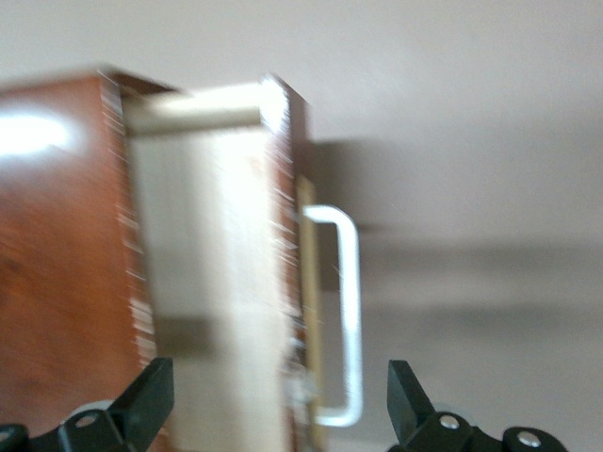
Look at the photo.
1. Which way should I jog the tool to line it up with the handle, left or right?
right
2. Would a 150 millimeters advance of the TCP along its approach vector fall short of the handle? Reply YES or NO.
NO
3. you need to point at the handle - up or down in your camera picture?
down
